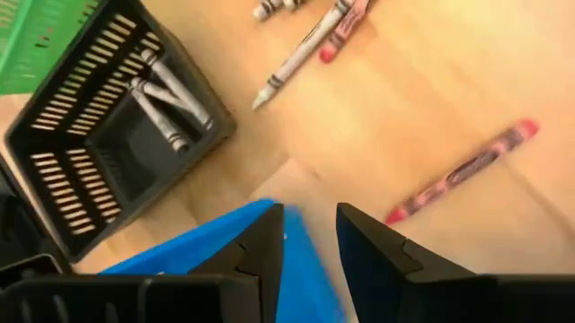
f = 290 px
If things can only be pushed rightward in the camera's view, which of the silvery grey crayon seen at <160, 68> or the red crayon seen at <524, 130> should be pushed to widen the gap between them?
the red crayon
Trading the positions of the red crayon seen at <524, 130> and the silvery grey crayon seen at <160, 68>, which of them, the silvery grey crayon seen at <160, 68> or the red crayon seen at <524, 130>, moves to the left?
the red crayon
If the photo is trimmed a little at a time from the bottom, which of the red crayon seen at <524, 130> or the silvery grey crayon seen at <160, 68> gets cut off first?
the red crayon
